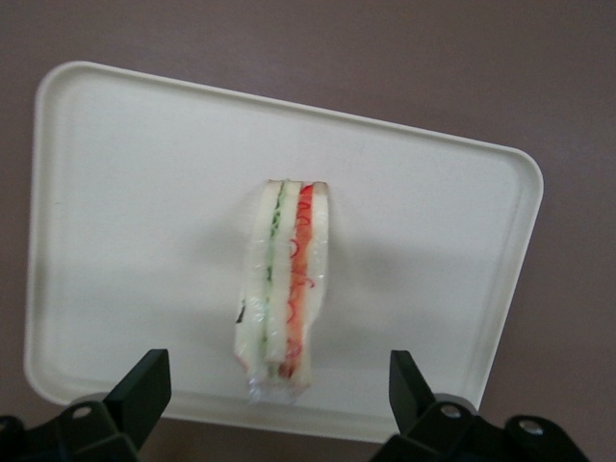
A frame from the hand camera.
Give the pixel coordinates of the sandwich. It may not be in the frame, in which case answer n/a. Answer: x=284, y=288
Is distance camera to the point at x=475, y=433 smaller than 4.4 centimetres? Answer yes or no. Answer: No
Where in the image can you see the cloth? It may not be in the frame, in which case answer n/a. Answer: n/a
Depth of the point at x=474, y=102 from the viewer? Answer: 28.2 centimetres
